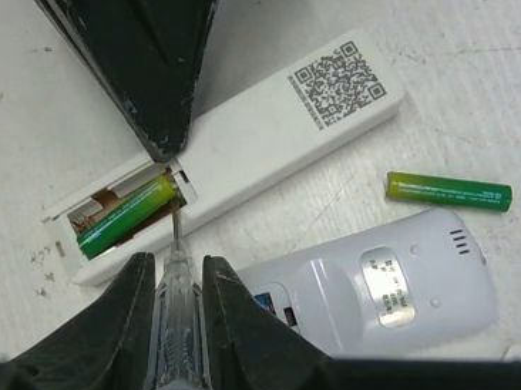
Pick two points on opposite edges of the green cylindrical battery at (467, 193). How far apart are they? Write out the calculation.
Actual size ~ 4.3 cm
Endpoints: (388, 184), (511, 199)
Size in pixels = sqrt((511 - 388)**2 + (199 - 184)**2) = 124 px
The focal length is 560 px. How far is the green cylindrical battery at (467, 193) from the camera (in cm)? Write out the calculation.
Depth = focal length * actual size / size in pixels = 560 * 4.3 / 124 = 19.4 cm
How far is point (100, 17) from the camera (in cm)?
18.4
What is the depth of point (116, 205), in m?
0.226
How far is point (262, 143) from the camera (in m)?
0.213
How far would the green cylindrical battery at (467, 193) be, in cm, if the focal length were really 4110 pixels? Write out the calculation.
Depth = focal length * actual size / size in pixels = 4110 * 4.3 / 124 = 142.5 cm
